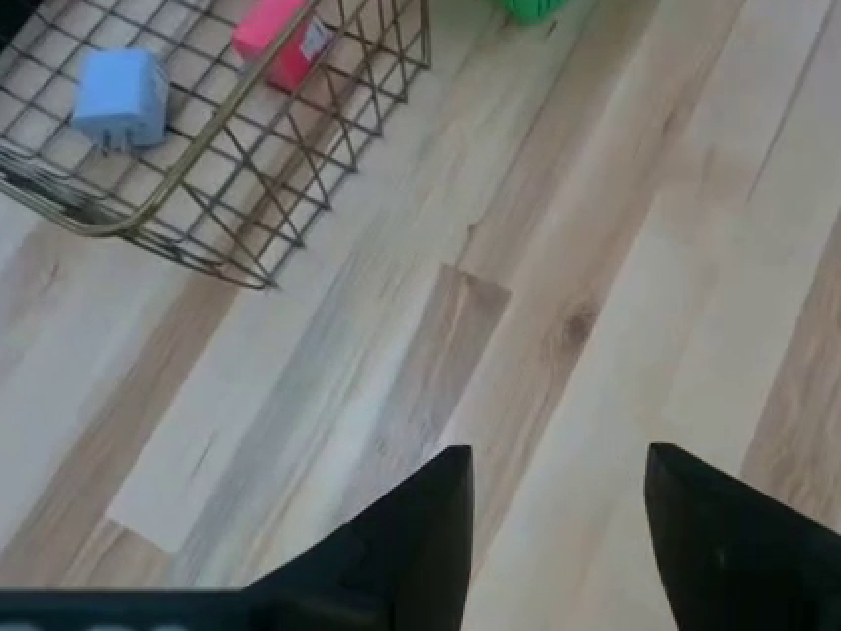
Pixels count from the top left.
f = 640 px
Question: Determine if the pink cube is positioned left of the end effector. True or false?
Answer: true

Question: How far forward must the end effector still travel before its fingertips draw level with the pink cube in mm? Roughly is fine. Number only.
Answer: 285

